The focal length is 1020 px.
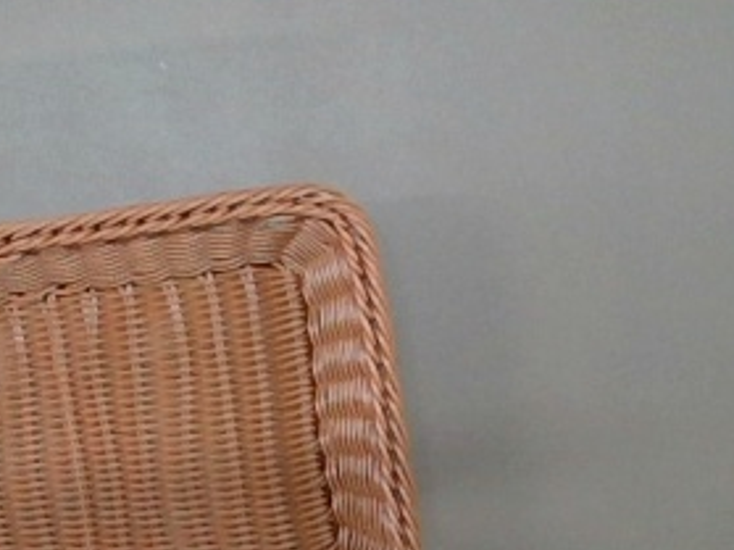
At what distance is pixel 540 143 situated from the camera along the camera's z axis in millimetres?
579

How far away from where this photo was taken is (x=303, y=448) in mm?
554

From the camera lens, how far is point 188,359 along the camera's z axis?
54.4 cm

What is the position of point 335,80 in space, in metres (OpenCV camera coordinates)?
(-0.019, -0.104, 0.560)

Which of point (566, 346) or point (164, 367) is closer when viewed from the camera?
point (164, 367)

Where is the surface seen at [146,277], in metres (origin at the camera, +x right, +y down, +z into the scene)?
(-0.118, 0.001, 0.534)

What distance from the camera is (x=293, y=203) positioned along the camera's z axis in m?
0.50

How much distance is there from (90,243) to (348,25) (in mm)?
186

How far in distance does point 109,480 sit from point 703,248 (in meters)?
0.35

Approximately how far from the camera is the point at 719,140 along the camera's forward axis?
596 mm

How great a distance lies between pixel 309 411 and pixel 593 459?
0.16m

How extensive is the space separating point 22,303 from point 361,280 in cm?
18.2

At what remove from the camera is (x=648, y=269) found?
0.59m

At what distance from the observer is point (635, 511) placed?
59.3 cm

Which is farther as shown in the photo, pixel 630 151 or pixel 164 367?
pixel 630 151

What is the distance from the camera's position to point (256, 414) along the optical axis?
1.805ft

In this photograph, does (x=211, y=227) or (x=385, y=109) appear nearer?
(x=211, y=227)

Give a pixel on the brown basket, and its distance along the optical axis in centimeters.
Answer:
(74, 459), 53.4 centimeters
